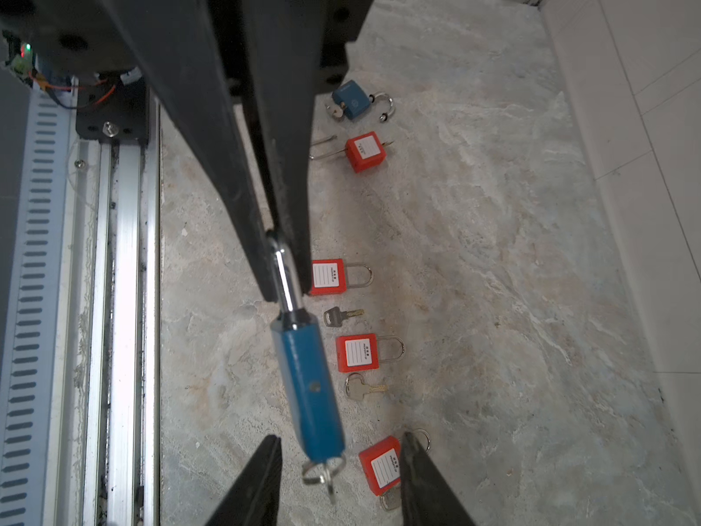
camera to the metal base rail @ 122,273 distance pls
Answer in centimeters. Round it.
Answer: 31 cm
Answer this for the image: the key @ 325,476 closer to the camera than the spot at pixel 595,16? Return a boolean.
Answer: true
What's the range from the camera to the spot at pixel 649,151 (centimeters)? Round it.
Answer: 54 cm
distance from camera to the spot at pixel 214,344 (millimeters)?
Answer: 316 mm
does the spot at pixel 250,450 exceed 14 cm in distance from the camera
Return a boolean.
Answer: true
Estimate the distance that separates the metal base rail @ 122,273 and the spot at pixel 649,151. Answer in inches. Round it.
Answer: 32 in
